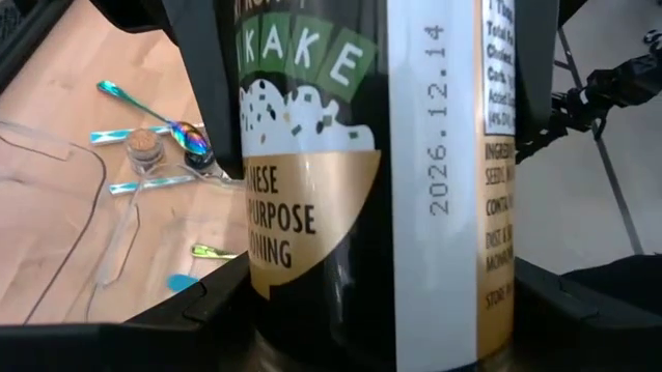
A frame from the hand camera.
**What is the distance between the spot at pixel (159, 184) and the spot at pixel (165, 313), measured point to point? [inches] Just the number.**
14.9

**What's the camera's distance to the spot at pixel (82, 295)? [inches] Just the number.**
13.1

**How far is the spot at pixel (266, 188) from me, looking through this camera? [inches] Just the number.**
2.5

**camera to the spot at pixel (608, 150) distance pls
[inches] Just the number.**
83.4

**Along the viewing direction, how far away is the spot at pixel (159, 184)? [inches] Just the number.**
15.6

